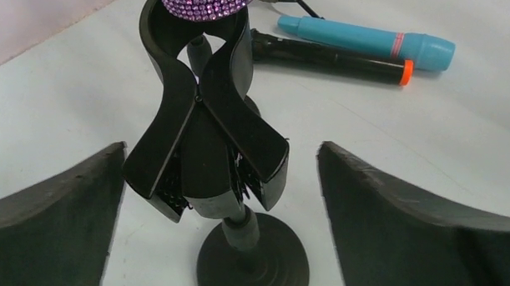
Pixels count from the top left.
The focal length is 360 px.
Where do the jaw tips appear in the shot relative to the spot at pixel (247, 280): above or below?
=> Above.
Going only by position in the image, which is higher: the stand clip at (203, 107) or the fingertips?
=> The stand clip at (203, 107).
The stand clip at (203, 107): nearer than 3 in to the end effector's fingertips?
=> Yep.
